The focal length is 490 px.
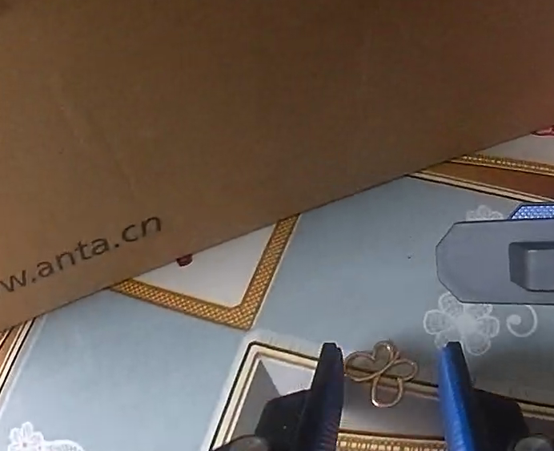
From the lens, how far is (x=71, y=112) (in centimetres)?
10.2

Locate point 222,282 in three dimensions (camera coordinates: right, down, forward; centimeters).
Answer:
(-1.7, 1.7, 15.1)

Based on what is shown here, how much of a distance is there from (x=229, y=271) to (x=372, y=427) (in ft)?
0.211

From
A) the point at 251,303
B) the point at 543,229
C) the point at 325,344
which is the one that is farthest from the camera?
the point at 251,303

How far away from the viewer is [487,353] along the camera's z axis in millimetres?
126

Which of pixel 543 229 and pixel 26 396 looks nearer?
pixel 543 229

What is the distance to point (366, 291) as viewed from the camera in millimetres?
143

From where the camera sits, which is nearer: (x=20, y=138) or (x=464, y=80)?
(x=20, y=138)

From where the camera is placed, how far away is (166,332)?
5.62 inches

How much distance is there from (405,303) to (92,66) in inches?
4.13

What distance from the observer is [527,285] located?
0.291 ft

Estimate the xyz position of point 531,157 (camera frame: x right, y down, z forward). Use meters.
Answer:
(0.097, -0.027, 0.170)

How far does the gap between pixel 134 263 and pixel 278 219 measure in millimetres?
49

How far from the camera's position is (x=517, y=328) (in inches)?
5.08

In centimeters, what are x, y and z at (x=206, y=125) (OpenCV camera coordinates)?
(-1.8, -2.5, 12.1)

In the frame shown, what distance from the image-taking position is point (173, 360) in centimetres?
13.7

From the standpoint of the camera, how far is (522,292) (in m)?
0.095

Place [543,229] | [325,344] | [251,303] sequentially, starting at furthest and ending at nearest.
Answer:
1. [251,303]
2. [325,344]
3. [543,229]

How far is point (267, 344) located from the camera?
0.449ft

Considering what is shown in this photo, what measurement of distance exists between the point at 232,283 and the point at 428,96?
0.082 m

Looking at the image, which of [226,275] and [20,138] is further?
[226,275]

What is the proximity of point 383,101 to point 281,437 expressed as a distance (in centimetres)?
9.5

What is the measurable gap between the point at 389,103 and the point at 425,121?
0.018 meters
